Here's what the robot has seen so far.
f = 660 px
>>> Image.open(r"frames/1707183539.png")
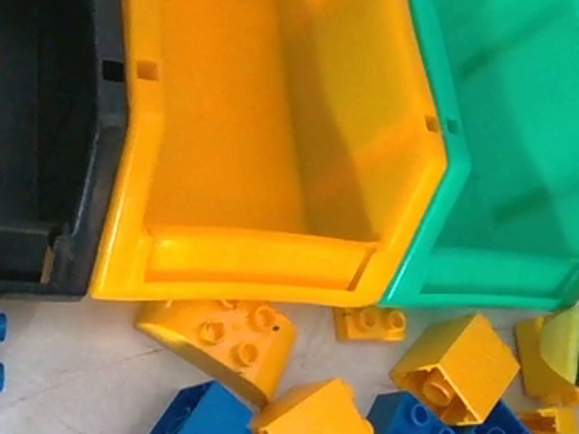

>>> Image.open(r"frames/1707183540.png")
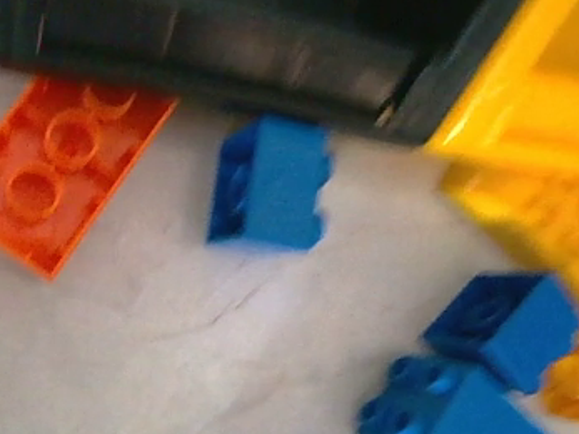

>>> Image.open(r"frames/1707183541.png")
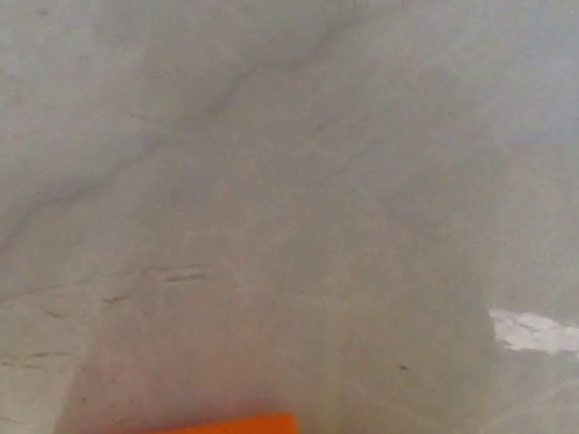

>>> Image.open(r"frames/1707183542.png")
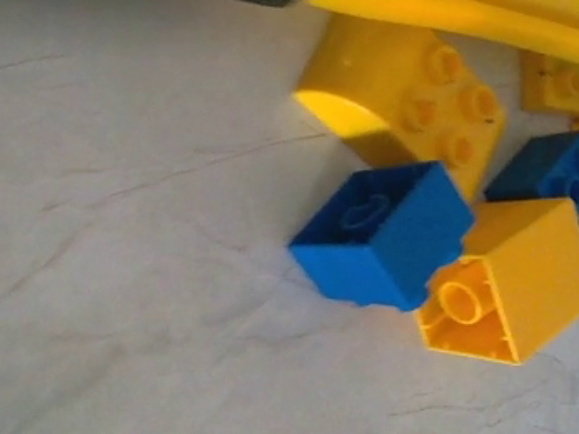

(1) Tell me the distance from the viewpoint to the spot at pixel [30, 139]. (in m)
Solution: ~0.137m
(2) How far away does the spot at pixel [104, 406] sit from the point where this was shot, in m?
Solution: ~0.144m
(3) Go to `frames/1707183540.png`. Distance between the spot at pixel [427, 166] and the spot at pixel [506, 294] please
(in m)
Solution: ~0.048m
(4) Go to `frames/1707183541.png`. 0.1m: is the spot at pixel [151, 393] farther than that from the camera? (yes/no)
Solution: no
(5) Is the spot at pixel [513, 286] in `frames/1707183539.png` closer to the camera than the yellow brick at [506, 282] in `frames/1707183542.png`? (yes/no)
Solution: no
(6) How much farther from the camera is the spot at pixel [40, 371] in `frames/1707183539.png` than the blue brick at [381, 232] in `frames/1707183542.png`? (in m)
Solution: 0.072m
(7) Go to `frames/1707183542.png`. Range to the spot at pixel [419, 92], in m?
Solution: ~0.175m
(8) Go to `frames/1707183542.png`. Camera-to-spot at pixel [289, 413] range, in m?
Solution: ~0.173m
